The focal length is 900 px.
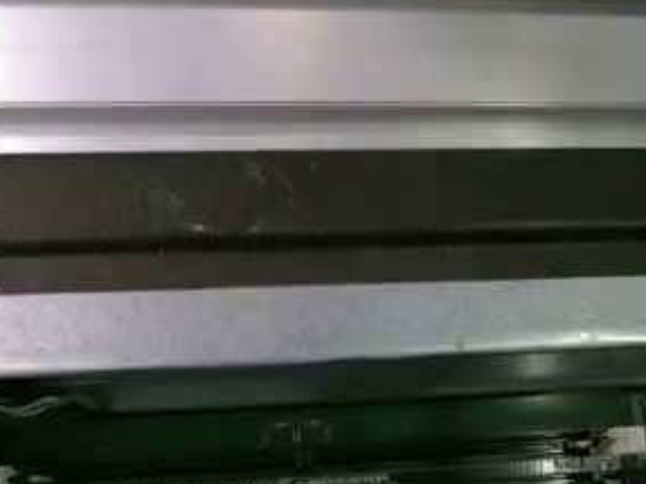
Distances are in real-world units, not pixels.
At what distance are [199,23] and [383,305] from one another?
21.2cm

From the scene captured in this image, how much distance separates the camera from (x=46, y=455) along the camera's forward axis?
21.0 cm

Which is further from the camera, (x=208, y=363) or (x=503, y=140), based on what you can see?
(x=503, y=140)

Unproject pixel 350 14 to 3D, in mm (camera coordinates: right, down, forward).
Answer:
(9, -69, 279)

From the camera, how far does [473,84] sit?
277 mm

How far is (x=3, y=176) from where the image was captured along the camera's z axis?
7.5cm

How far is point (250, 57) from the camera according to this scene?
10.69 inches

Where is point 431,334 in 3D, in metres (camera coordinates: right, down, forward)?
(0.009, 0.008, 0.076)

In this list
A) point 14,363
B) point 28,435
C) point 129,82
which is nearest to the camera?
point 14,363

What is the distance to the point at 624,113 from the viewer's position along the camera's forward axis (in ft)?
0.919

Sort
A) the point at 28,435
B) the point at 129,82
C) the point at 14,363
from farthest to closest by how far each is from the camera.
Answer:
the point at 129,82 → the point at 28,435 → the point at 14,363

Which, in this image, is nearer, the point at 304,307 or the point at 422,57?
the point at 304,307

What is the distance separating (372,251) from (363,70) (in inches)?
8.01

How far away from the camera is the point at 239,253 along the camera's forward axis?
0.077 metres

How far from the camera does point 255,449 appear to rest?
0.216 meters

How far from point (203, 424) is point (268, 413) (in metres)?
0.016

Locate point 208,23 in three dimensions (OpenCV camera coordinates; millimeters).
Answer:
(-34, -65, 273)

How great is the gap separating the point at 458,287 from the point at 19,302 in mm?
37

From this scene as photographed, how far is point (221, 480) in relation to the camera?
213 millimetres

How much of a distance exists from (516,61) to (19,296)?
9.12 inches

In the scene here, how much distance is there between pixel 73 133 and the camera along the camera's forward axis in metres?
0.260

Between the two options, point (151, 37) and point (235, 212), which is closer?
point (235, 212)
